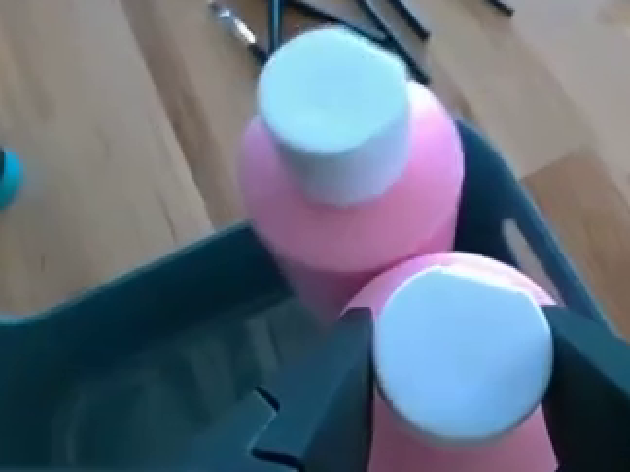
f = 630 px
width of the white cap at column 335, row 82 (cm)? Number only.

2.5

